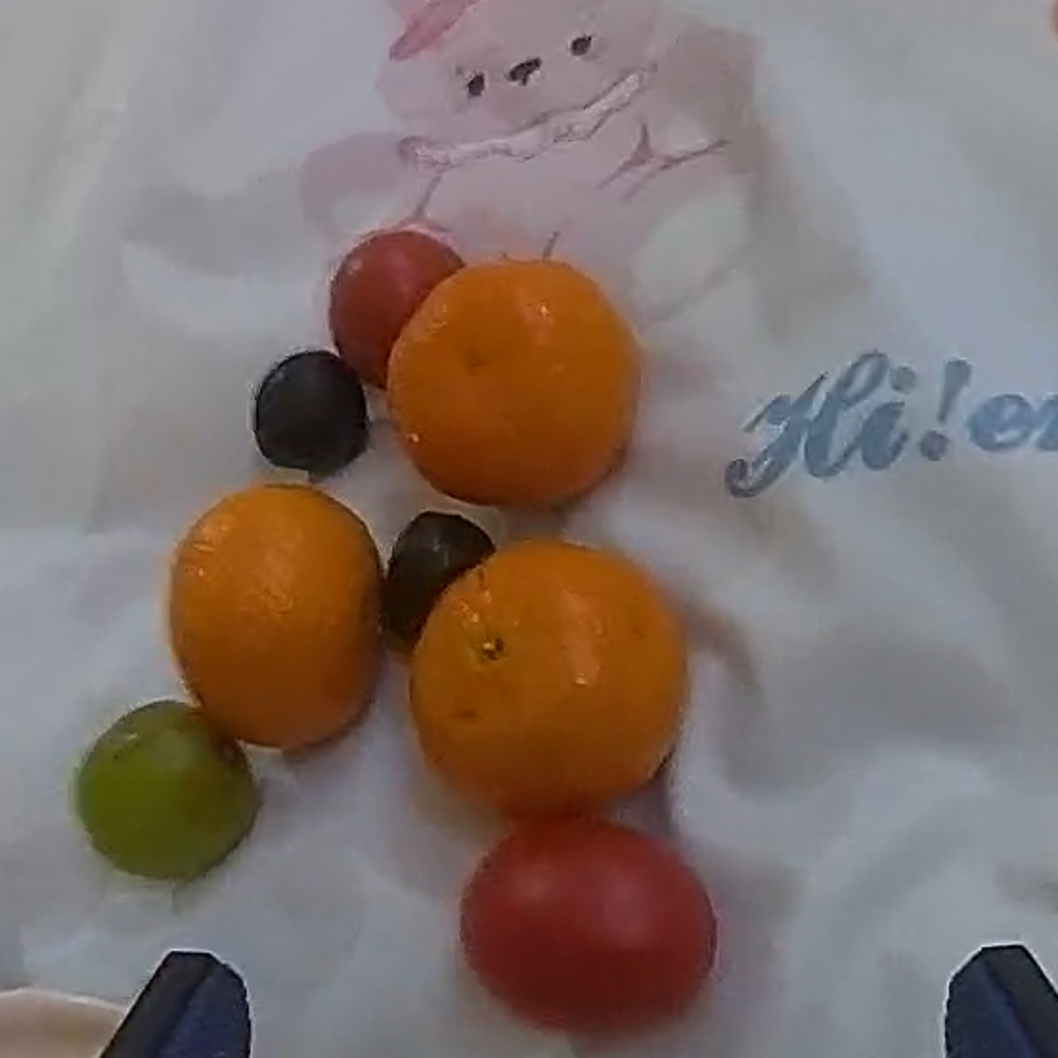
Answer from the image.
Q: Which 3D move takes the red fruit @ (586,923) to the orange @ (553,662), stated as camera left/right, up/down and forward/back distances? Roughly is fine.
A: 5 mm to the left / 36 mm up / 6 mm forward
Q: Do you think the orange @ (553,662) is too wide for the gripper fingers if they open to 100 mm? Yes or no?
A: no
